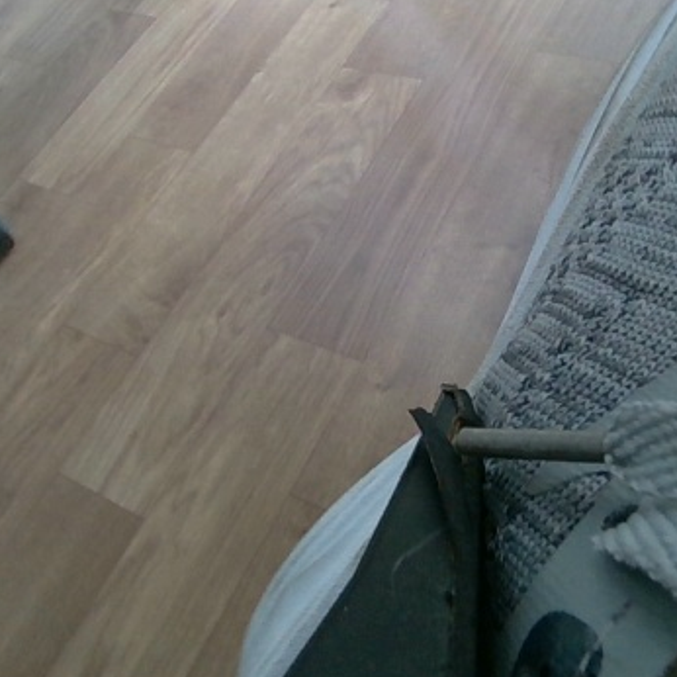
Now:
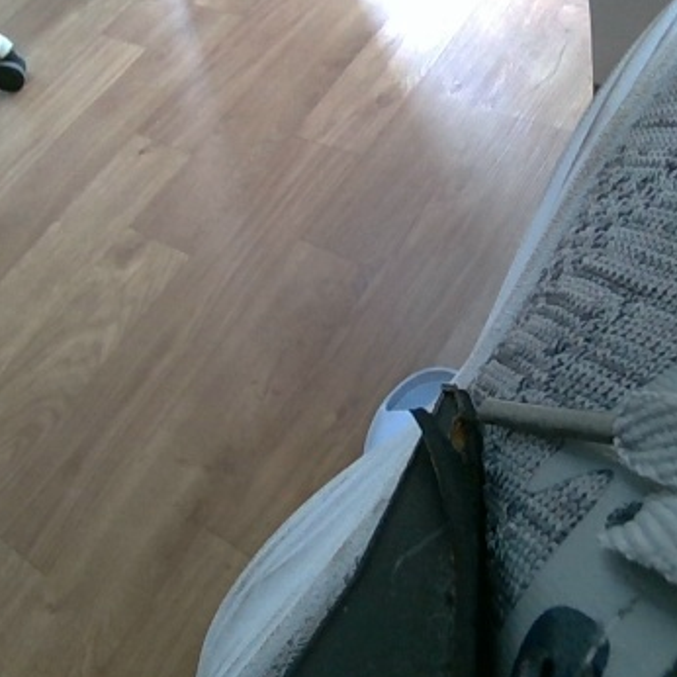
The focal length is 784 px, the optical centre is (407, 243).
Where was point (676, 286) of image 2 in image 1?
on the gripper
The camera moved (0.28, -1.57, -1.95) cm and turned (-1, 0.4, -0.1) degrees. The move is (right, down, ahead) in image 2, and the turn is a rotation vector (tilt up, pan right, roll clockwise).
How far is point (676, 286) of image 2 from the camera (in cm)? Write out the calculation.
In image 1: it moves with the camera, so can't triangulate
Depth: about 8.6 cm
